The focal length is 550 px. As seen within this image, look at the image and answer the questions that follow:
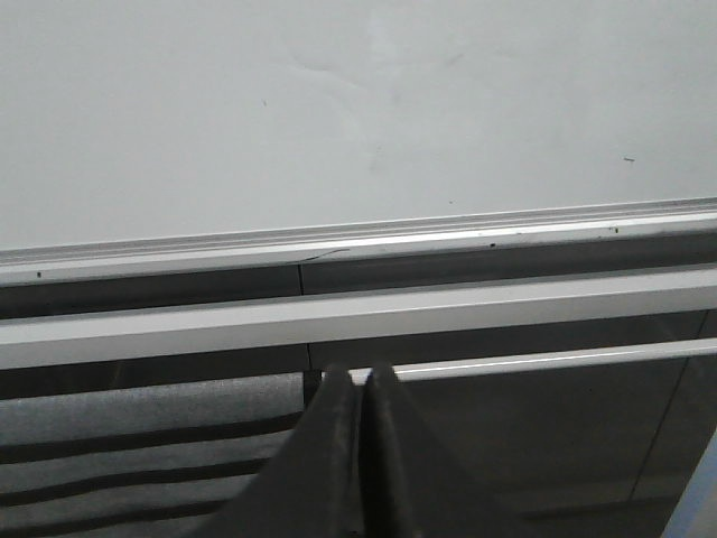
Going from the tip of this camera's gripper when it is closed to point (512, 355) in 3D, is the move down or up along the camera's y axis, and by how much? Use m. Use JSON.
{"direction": "down", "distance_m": 0.035}

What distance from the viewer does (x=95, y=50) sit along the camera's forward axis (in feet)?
0.706

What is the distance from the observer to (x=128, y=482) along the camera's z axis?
361 mm

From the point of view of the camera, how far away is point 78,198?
0.823ft

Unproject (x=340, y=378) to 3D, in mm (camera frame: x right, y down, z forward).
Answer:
(-4, 24, 103)

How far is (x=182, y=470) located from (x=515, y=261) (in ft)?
0.815

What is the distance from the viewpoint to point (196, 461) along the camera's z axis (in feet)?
1.167

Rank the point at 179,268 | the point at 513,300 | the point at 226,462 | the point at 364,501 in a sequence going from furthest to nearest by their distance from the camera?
the point at 226,462 > the point at 513,300 > the point at 179,268 > the point at 364,501

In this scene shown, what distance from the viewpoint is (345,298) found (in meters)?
0.302

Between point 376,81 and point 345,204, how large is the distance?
0.061 metres

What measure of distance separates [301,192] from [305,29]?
73mm

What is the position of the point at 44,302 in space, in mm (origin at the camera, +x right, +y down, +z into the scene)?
(-161, 28, 285)

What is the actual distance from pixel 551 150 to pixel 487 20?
69 mm

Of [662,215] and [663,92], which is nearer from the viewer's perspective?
[663,92]

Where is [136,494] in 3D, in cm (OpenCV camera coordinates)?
(-14.8, 16.4, 37.0)

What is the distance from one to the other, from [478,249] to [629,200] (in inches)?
3.04

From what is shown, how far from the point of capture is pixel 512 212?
274mm

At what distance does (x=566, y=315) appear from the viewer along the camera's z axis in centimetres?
31.2

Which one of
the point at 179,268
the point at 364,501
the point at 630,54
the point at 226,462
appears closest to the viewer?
the point at 364,501

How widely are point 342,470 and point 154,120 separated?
0.198 meters

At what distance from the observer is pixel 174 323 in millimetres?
292

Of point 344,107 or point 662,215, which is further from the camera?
point 662,215

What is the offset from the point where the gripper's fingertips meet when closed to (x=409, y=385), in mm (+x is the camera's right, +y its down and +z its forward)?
(32, 54, 234)

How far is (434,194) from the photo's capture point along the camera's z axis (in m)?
0.266

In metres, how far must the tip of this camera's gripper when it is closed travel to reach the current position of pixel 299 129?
0.152

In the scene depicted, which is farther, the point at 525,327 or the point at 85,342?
the point at 525,327

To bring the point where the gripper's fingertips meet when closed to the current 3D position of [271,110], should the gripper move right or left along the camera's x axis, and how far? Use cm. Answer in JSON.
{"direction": "left", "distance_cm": 3.7}
